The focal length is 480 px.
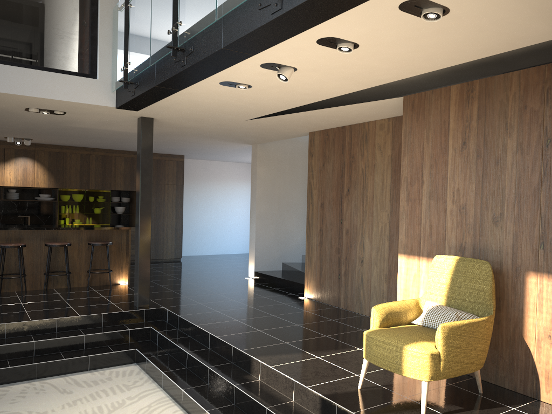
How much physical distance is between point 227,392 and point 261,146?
585 centimetres

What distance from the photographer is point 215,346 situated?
17.7ft

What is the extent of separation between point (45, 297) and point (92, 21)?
410cm

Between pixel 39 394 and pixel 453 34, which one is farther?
pixel 39 394

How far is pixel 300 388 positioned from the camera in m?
4.05

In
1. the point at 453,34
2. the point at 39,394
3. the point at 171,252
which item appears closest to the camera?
the point at 453,34

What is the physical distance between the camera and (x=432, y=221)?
4721mm

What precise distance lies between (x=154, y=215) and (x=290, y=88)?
25.7ft

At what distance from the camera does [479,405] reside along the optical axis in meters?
3.70

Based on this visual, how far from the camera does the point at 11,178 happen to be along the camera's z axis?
1013cm

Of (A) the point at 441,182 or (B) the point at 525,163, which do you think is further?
(A) the point at 441,182

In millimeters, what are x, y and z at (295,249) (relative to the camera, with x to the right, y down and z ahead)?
(395, 750, 9870)

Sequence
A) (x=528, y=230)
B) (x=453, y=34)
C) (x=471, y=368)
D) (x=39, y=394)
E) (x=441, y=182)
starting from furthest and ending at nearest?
(x=39, y=394) > (x=441, y=182) > (x=528, y=230) > (x=471, y=368) > (x=453, y=34)

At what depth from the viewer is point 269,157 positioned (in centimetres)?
964

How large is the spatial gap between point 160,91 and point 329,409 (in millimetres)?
3520

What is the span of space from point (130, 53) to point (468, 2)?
384cm

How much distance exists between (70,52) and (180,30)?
21673 mm

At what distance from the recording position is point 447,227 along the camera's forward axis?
4.58m

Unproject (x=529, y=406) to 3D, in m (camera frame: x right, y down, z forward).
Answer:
(1.96, 1.50, 3.71)

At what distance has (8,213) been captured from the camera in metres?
10.8

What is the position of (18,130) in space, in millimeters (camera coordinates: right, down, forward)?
(-4525, -1466, 8403)

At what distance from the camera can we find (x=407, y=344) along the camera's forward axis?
141 inches

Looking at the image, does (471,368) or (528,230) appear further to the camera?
(528,230)
